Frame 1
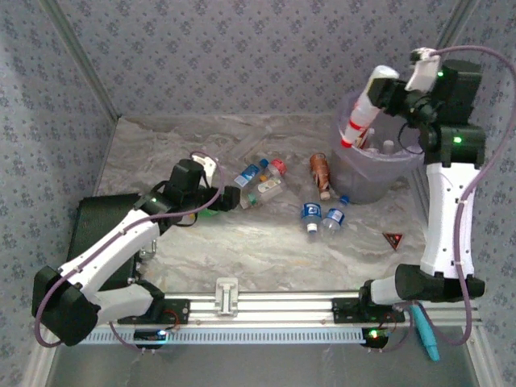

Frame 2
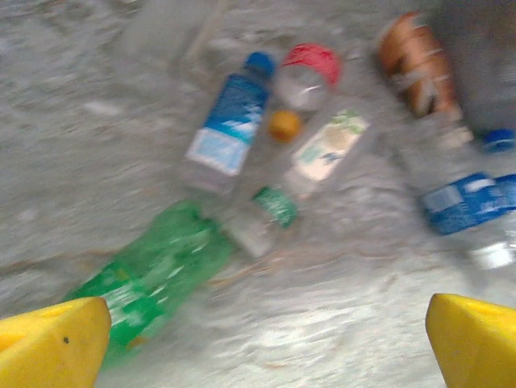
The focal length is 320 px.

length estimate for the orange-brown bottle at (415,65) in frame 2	0.116m
